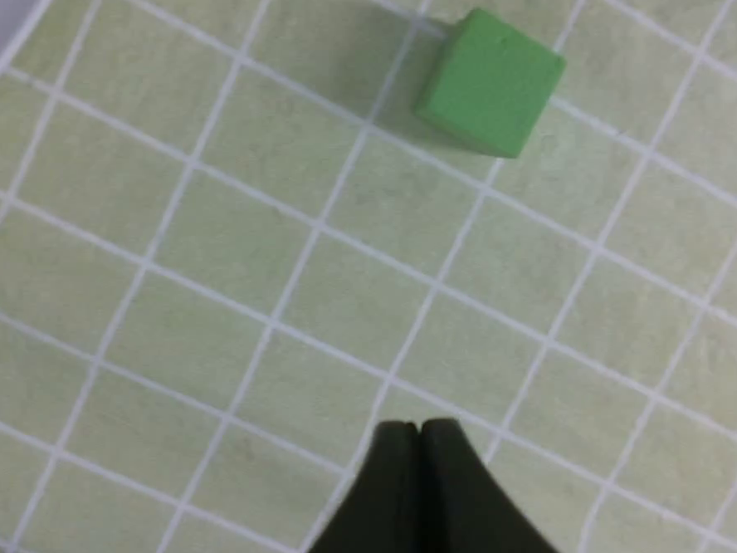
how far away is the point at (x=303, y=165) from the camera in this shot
269 mm.
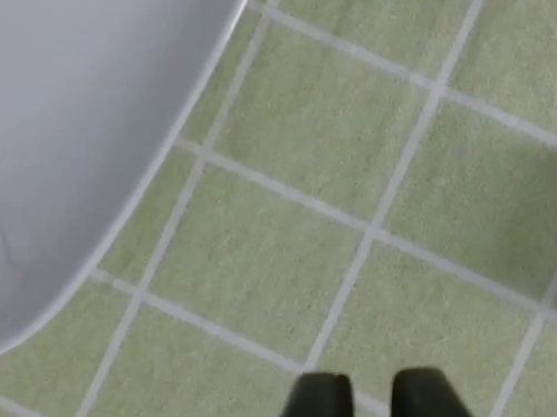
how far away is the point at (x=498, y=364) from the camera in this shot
258 mm.
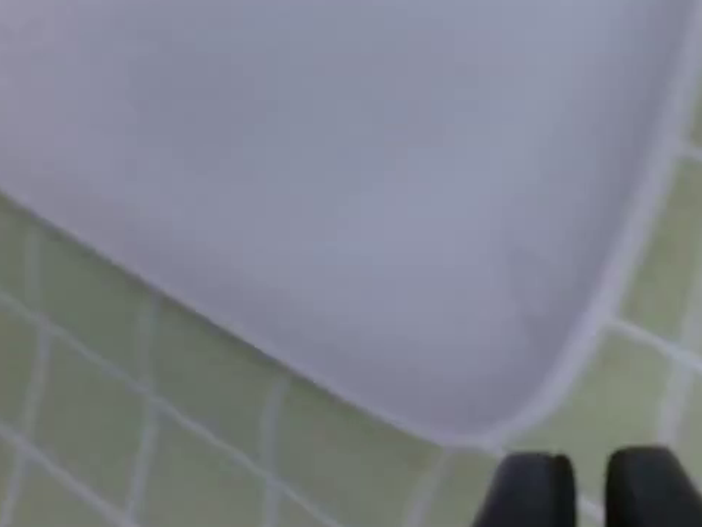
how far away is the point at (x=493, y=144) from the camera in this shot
299 mm.
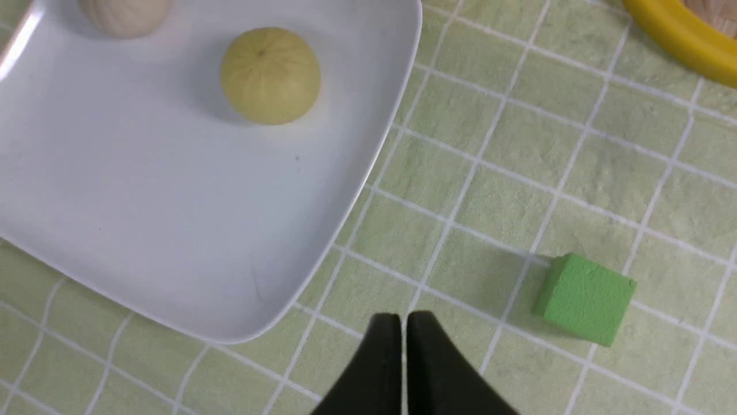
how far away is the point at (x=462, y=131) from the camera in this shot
310 mm.
